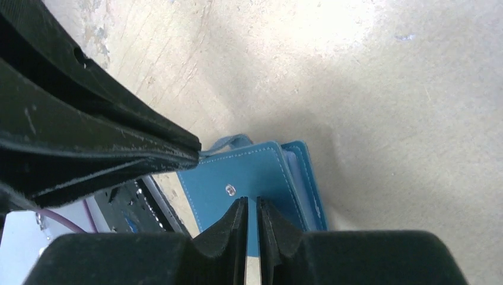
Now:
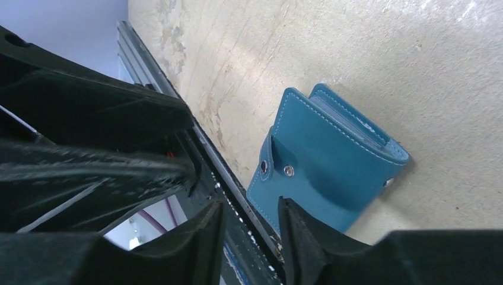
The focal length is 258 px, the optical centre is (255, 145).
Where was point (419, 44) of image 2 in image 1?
[297, 89]
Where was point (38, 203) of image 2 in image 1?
moved
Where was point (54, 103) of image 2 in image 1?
moved
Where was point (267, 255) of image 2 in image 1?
hidden
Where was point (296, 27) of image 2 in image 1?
[210, 55]
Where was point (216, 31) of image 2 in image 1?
[140, 42]
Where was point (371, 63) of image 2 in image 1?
[265, 97]
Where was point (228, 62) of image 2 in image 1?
[151, 74]
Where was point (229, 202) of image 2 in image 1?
[150, 208]
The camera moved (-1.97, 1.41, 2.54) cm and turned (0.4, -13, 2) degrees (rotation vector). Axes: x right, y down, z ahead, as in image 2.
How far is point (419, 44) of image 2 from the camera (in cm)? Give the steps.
Match in image 1: (297, 89)
Lens distortion: small
With the camera's turn undone = (297, 89) rotated by (-0.4, 13, -2) degrees = (358, 85)
Parallax in x = 358 − 419 = -61 px
Pixels from centre = 358 − 255 = 103 px
Depth = (focal length × move right − pixels from centre × move ahead) / parallax = (258 × (-1.97) − 103 × 2.54) / (-61) = (-508.26 − 261.62) / (-61) = -769.88 / (-61) = 12.6 cm
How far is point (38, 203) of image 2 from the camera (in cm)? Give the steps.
Match in image 1: it moved, so can't triangulate
Depth ≈ 10.2 cm
